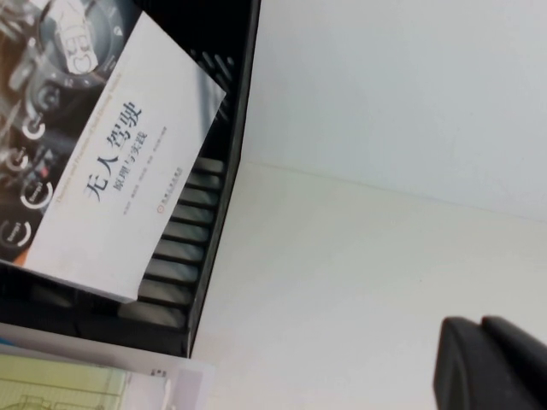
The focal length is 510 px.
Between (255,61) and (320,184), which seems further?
(320,184)

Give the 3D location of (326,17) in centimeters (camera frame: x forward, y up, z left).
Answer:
(45.8, 17.1, -5.4)

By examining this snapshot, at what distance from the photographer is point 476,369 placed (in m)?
0.090

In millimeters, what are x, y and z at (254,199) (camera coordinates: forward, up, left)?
(578, 13, 13)

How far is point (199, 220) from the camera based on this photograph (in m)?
0.541

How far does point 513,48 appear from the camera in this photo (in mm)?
455

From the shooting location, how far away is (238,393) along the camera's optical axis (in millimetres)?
452

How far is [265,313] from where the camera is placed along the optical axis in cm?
50.0

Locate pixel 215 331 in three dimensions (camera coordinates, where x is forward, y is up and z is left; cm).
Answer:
(48.2, -11.3, 4.7)

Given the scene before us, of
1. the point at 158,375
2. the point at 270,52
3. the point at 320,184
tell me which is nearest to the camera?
the point at 158,375

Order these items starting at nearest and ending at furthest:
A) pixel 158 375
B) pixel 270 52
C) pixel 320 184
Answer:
pixel 158 375
pixel 270 52
pixel 320 184

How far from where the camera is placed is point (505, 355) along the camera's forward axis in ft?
0.312

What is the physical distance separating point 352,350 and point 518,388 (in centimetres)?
42.4

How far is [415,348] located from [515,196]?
22.7 centimetres

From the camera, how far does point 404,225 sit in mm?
591

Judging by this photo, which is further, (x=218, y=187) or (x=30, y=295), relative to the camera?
(x=218, y=187)

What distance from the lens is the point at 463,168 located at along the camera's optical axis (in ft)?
1.890

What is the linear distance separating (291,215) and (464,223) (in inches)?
8.19

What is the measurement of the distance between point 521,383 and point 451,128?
1.597ft

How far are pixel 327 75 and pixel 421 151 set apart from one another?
14.2 centimetres

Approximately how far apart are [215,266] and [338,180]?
0.622 feet

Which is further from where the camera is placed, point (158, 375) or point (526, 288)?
point (526, 288)

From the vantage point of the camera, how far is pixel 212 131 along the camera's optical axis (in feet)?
1.890
